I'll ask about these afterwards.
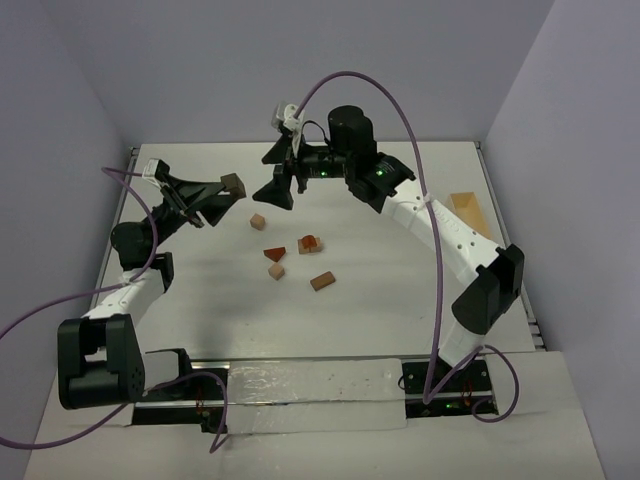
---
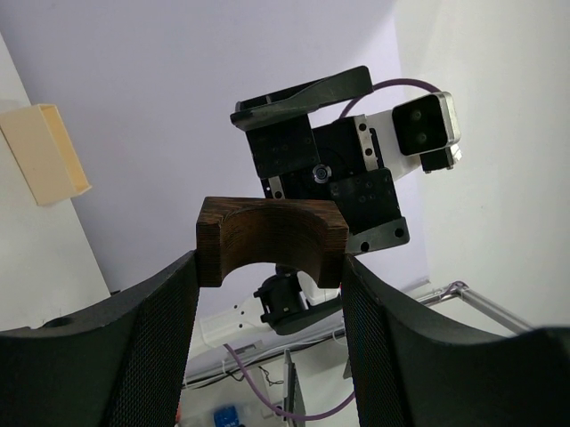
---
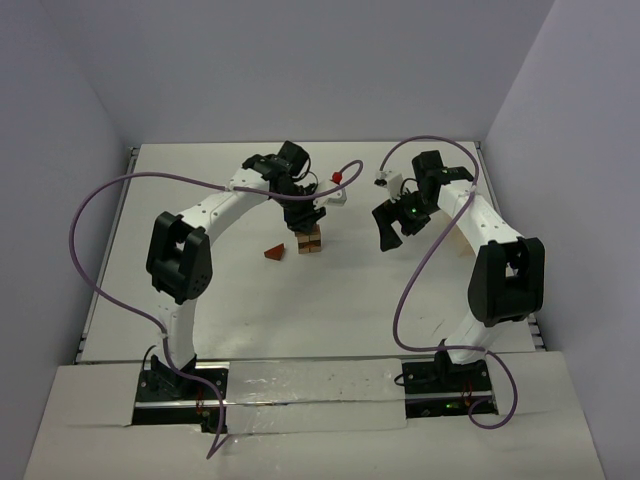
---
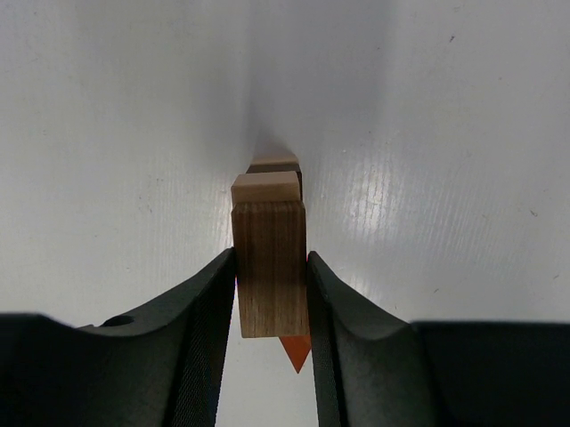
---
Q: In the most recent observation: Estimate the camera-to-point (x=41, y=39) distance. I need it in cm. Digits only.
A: 21.3
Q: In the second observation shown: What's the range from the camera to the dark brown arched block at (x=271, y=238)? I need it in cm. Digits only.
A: 15.6
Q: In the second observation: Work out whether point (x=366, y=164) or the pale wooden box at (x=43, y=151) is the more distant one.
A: pale wooden box at (x=43, y=151)
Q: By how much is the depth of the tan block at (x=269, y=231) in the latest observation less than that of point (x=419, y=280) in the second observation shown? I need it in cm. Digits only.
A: 96.4
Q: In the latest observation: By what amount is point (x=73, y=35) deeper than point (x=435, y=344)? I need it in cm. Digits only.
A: 18.0
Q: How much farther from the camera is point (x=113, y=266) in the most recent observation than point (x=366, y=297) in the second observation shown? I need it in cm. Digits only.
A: 16.3
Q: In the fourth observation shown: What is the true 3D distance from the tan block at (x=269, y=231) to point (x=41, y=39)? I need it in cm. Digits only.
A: 19.8
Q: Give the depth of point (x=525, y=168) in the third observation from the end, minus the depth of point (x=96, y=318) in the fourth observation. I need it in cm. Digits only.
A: 84.2
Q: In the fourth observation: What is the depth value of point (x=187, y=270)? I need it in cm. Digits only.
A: 25.9
